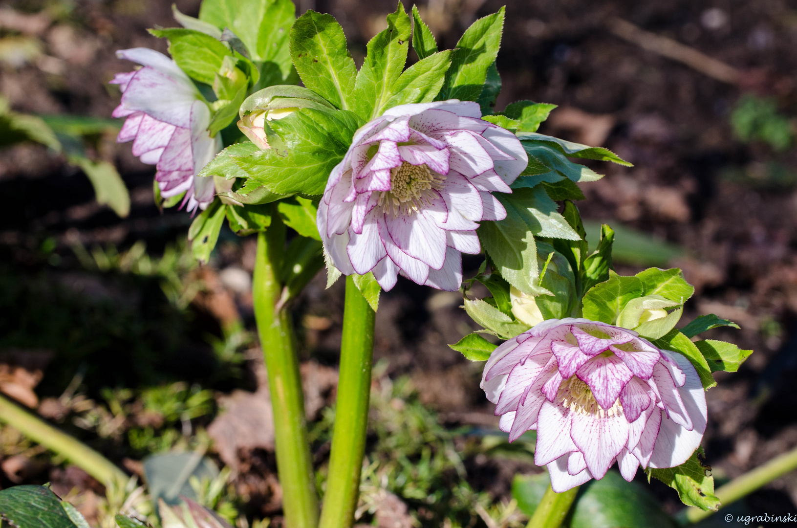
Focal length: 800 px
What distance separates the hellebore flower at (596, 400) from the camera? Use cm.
Approximately 23.8 centimetres
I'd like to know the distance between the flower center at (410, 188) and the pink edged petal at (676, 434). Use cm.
Approximately 11.2 centimetres
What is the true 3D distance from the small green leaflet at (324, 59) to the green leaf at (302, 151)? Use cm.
Approximately 3.4 centimetres
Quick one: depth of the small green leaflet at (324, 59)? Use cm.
Approximately 24.4 centimetres
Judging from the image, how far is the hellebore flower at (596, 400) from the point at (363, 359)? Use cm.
Approximately 8.3 centimetres
